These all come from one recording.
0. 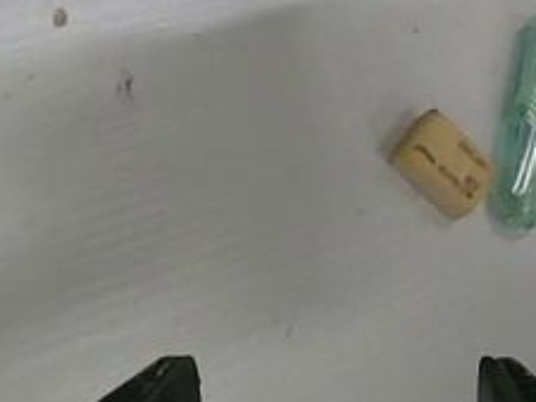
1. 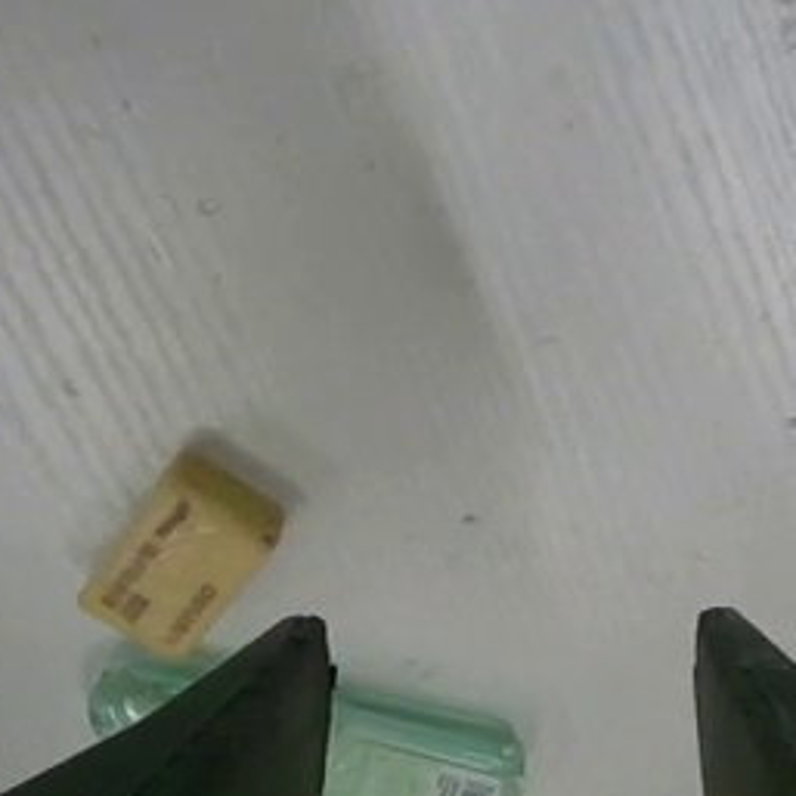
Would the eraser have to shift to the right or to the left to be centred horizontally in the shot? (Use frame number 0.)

Left

